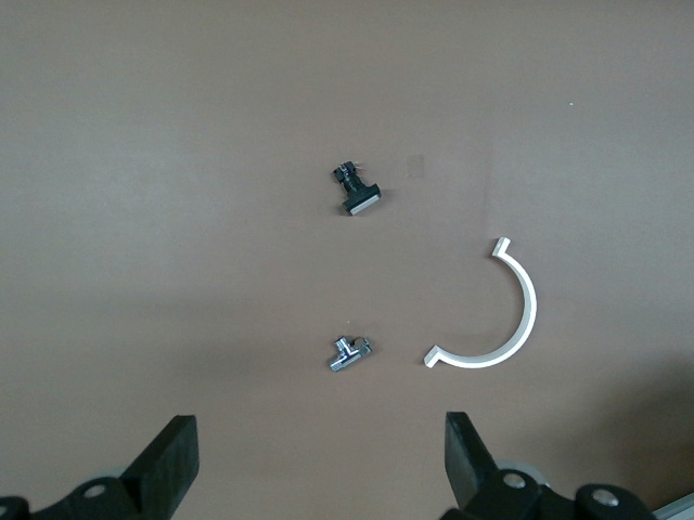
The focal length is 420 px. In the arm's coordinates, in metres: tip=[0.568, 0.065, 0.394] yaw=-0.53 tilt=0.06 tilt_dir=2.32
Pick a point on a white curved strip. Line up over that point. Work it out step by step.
White curved strip: pixel (437, 354)
Going straight down, the gripper lands at: (359, 289)
Error right in the image ~ 0.101 m
Error up in the image ~ -0.085 m
Image right, in the arm's axes = (cos(yaw), sin(yaw)) = (cos(-0.53), sin(-0.53)) = (0.863, -0.506)
Image up, in the arm's axes = (-sin(yaw), cos(yaw)) = (0.506, 0.863)
Move = error right * image right + error up * image up = 0.101 * (0.863, -0.506) + (-0.085) * (0.506, 0.863) = (0.044, -0.124) m
Goal = tip + move = (0.568, 0.065) + (0.044, -0.124) = (0.612, -0.059) m
Length of the move = sqrt(0.044**2 + (-0.124)**2) = 0.132 m
Lined up to begin with (within 0.02 m)? 0.132 >= 0.02, so no
